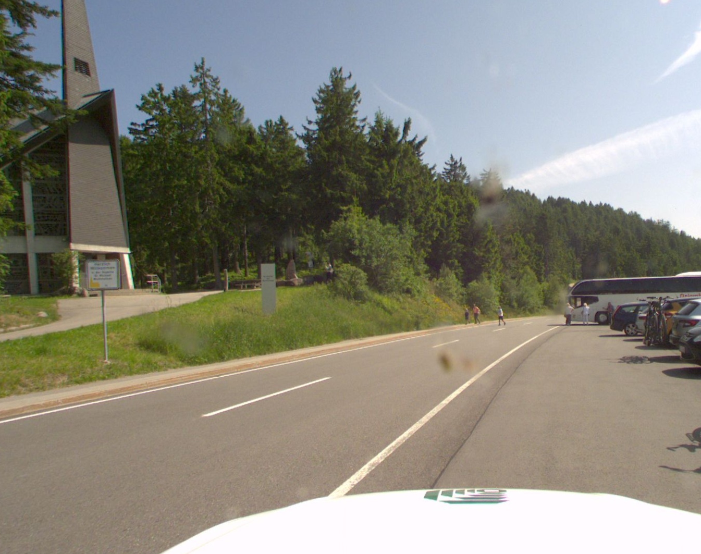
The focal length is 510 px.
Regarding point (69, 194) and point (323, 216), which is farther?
point (323, 216)

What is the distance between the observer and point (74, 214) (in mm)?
36019

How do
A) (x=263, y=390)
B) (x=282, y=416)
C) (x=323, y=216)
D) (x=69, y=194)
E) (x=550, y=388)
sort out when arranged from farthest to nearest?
(x=323, y=216) → (x=69, y=194) → (x=263, y=390) → (x=550, y=388) → (x=282, y=416)

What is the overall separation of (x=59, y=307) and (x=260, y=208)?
95.9ft

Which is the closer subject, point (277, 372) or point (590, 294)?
point (277, 372)

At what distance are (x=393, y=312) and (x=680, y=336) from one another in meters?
25.8

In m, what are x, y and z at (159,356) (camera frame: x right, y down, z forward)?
(-5.46, 2.40, 16.75)

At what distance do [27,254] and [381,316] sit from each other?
21.8 m

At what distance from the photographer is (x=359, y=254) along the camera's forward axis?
119 feet

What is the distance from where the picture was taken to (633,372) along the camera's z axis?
9.42 m

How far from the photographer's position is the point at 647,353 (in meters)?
12.7

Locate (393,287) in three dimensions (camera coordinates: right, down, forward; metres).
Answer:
(3.79, 0.84, 41.10)

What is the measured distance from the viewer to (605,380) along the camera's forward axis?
339 inches

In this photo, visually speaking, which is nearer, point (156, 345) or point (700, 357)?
point (700, 357)

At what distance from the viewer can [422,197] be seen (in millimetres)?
46889

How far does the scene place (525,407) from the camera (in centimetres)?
678

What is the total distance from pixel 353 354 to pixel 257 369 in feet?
13.9

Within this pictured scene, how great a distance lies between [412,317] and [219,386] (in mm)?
27919

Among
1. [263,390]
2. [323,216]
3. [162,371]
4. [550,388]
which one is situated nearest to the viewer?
[550,388]

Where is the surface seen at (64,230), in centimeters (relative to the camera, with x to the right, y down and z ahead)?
(-1727, -284, 3677)

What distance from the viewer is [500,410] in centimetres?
676

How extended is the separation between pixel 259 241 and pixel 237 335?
118 feet

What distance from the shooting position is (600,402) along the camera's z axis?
6.77m
